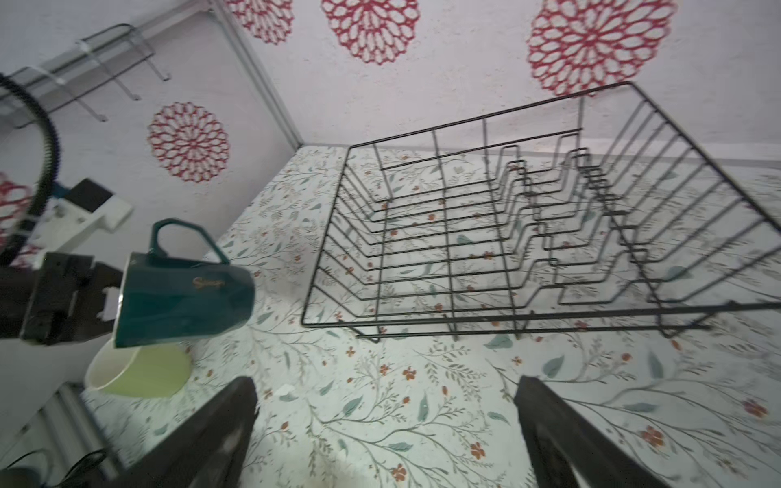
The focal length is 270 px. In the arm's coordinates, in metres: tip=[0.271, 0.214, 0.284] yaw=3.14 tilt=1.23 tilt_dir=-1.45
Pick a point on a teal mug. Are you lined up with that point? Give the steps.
Teal mug: at (186, 295)
Going straight down, the gripper lands at: (469, 465)
Error right in the picture ≈ -0.219 m
Error up in the picture ≈ 0.113 m
Picture right, in the arm's axes = (cos(yaw), sin(yaw)) = (cos(3.14), sin(3.14)) = (-1.000, 0.002)
Picture up, in the arm's axes = (-sin(yaw), cos(yaw)) = (-0.002, -1.000)
Move = error right * picture right + error up * picture up = -0.219 * (-1.000, 0.002) + 0.113 * (-0.002, -1.000) = (0.219, -0.113) m
Target = tip + move = (0.271, 0.214) + (0.219, -0.113) = (0.490, 0.101) m
Distance to move = sqrt(0.219^2 + (-0.113)^2) = 0.246 m
Lined up (within 0.02 m)? 0.246 >= 0.02, so no
